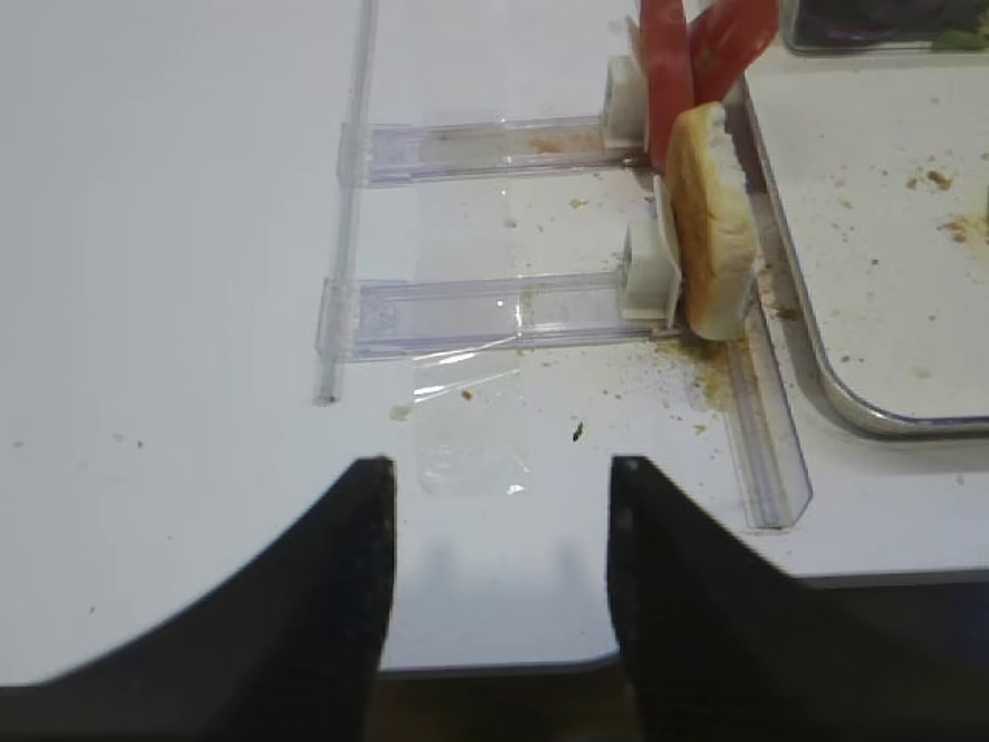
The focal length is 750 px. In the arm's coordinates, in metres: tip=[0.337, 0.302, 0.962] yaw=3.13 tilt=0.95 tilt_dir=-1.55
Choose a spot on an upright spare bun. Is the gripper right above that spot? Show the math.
Upright spare bun: at (713, 215)
Going straight down, the gripper lands at: (519, 676)
Error right in the image ≈ 0.070 m
Error up in the image ≈ 0.129 m
Image right, in the arm's axes = (cos(yaw), sin(yaw)) = (cos(3.13), sin(3.13)) = (-1.000, 0.012)
Image up, in the arm's axes = (-sin(yaw), cos(yaw)) = (-0.012, -1.000)
Move = error right × image right + error up × image up = 0.070 × (-1.000, 0.012) + 0.129 × (-0.012, -1.000) = (-0.072, -0.128) m
Target = tip + move = (0.337, 0.302) + (-0.072, -0.128) = (0.265, 0.174) m
Length of the move = √((-0.072)² + (-0.128)²) = 0.147 m
Lined up (within 0.02 m)? 0.147 ≥ 0.02, so no
